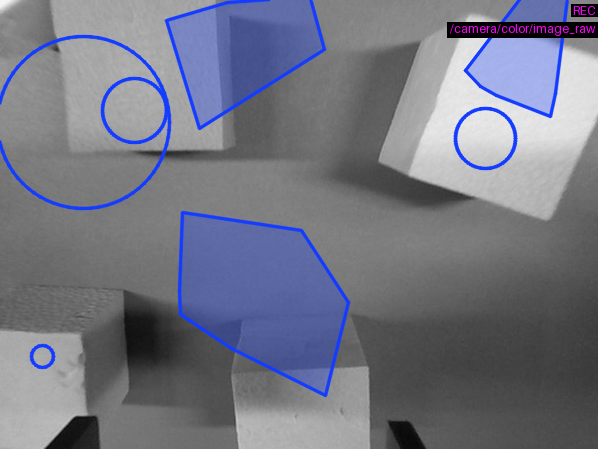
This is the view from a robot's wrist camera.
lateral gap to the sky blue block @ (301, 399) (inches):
0.9 right
